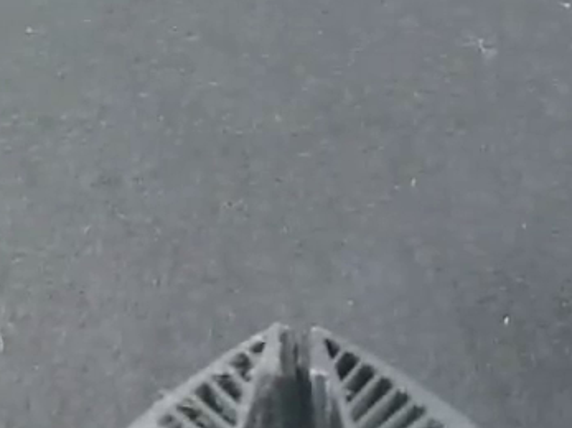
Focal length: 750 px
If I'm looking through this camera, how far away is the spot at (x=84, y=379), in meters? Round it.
0.21
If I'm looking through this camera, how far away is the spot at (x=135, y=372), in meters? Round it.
0.20
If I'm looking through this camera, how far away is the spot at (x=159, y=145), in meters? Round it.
0.24
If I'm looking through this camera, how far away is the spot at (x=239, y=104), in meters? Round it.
0.24
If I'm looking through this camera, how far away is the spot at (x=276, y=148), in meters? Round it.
0.22
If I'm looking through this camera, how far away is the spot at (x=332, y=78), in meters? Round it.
0.23
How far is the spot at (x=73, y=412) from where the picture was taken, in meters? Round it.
0.20
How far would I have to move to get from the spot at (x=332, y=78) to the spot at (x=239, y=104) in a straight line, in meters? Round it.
0.03
